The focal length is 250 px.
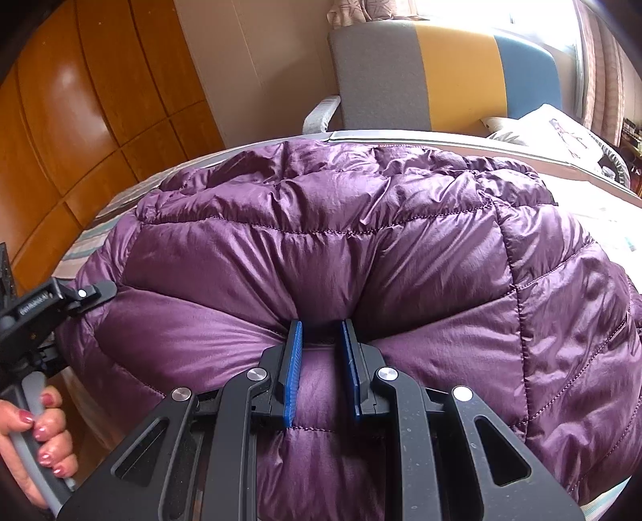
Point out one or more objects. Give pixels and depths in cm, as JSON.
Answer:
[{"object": "purple puffer jacket", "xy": [361, 257], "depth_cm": 12.7}]

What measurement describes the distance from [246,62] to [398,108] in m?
0.968

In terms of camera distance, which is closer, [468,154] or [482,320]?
[482,320]

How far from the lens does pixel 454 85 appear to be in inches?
27.46

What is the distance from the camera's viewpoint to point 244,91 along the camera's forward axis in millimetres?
1201

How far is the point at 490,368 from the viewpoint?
0.088 m

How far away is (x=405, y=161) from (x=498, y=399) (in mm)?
182

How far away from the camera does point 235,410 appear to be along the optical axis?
0.060 m

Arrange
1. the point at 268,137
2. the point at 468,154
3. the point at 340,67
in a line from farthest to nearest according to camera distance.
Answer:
the point at 268,137 → the point at 340,67 → the point at 468,154

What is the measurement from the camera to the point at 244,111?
1307mm

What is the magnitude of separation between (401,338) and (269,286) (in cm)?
7.4

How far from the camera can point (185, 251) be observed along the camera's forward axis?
0.135 m

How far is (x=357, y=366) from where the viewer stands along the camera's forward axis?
88mm

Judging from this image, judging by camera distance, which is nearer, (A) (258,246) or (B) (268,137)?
(A) (258,246)

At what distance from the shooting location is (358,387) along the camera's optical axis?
7.8 centimetres

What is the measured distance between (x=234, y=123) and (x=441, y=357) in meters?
1.747

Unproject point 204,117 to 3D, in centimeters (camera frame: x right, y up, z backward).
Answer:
(-76.4, 98.8, -128.1)

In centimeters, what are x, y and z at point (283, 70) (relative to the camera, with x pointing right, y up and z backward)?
(-20.6, 111.8, -106.5)
